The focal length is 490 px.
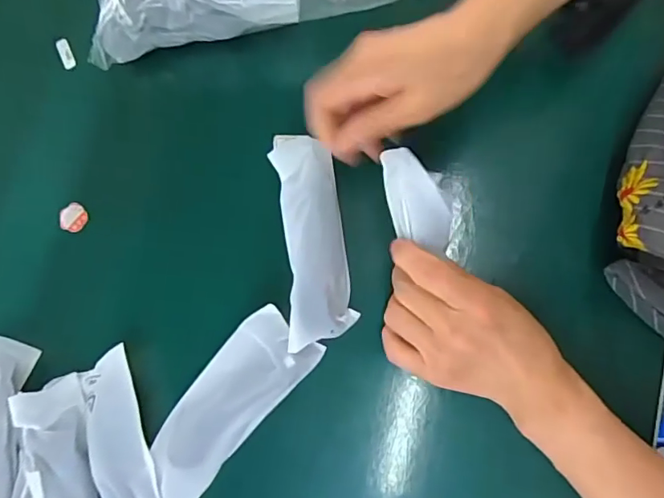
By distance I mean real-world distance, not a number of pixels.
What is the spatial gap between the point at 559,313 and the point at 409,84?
0.643 feet

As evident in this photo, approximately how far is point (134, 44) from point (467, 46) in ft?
0.891

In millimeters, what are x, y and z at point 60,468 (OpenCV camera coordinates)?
(-193, 156, 352)

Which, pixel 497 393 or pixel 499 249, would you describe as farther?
pixel 499 249

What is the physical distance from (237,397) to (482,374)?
16.6 cm

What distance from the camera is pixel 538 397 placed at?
29.5 centimetres

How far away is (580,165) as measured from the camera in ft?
1.258

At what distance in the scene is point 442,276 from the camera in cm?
29.1

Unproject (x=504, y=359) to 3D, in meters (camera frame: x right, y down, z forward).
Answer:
(0.102, 0.065, 0.291)

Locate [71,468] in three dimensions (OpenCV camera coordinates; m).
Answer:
(-0.187, 0.158, 0.355)

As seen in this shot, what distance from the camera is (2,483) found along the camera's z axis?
0.353 meters

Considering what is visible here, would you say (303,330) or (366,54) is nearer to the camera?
(366,54)

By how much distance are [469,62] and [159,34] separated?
0.827ft

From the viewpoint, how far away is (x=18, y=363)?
0.374m

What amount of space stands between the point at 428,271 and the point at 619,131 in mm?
219

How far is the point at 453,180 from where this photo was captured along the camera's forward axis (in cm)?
38.1

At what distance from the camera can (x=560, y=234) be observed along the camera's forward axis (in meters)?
0.377

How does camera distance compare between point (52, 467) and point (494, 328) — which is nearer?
point (494, 328)

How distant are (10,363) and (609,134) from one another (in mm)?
489

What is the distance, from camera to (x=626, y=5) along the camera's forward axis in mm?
330

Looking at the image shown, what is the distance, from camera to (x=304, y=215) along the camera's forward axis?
1.174ft
